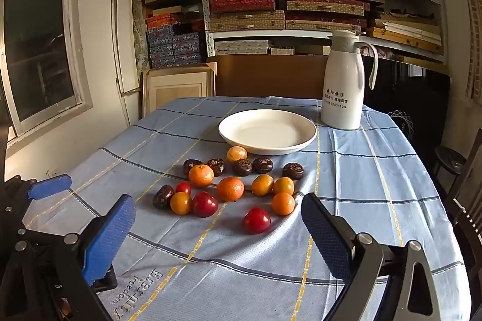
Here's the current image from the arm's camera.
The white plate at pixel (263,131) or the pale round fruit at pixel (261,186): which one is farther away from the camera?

white plate

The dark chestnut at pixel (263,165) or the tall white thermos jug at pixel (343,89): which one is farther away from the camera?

tall white thermos jug

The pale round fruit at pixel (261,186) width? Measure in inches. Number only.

1.4

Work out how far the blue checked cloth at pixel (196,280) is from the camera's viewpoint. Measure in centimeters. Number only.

20.9

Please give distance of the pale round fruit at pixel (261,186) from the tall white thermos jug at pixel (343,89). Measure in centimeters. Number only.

40.2

